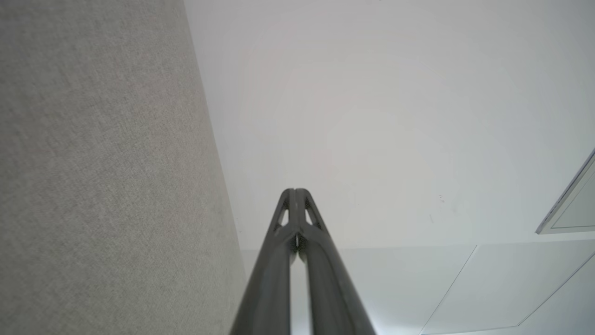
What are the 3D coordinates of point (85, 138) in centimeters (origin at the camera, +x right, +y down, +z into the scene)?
(-15.1, -1.7, 15.7)

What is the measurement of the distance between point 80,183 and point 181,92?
7.12 inches

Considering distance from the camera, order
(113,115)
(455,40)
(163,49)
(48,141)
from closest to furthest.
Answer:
(48,141), (113,115), (163,49), (455,40)

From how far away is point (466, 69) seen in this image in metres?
0.46

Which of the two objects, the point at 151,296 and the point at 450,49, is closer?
the point at 151,296

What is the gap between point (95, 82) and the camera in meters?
0.17

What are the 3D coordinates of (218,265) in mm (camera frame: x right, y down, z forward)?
(-124, 164, 360)

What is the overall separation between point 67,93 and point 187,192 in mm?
170

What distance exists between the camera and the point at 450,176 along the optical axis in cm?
58.4

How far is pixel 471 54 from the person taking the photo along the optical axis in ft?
1.45

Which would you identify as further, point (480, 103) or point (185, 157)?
point (480, 103)

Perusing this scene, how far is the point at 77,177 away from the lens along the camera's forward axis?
15.0 centimetres

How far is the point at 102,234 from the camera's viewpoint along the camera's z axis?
0.17m

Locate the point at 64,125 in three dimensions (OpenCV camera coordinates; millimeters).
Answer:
(-153, -25, 143)

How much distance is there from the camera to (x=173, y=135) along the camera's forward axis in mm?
266

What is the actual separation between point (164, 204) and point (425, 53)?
0.52m

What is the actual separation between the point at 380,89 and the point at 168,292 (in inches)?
19.89

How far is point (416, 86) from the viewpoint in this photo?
1.579 feet

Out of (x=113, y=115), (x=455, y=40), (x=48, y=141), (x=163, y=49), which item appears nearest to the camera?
(x=48, y=141)

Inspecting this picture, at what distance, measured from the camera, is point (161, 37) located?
26.0cm

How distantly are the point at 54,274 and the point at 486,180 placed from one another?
792 millimetres

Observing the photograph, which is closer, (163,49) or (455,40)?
(163,49)

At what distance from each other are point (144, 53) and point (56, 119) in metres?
0.12
